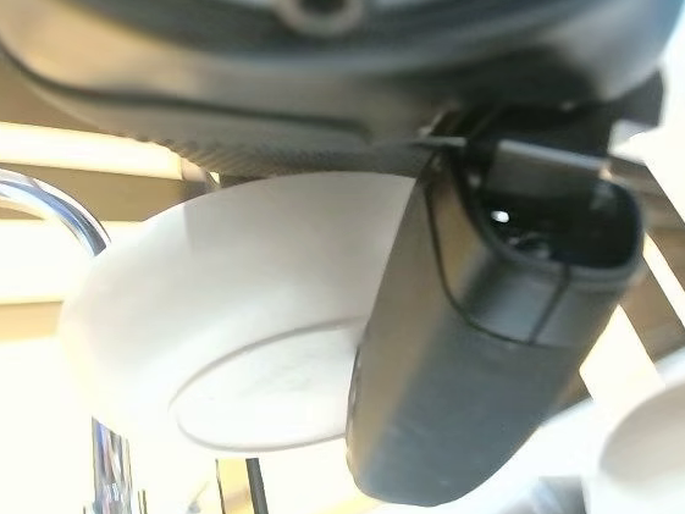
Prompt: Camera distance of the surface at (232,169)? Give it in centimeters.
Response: About 7.7 cm.

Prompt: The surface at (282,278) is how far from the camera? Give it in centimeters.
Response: Its depth is about 10.2 cm.

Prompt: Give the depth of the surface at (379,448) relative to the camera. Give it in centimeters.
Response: Somewhere near 8.1 cm.

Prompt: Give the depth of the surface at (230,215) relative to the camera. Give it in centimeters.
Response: Approximately 7.8 cm.

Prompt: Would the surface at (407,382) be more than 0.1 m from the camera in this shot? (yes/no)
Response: No

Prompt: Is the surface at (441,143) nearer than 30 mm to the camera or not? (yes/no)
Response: No

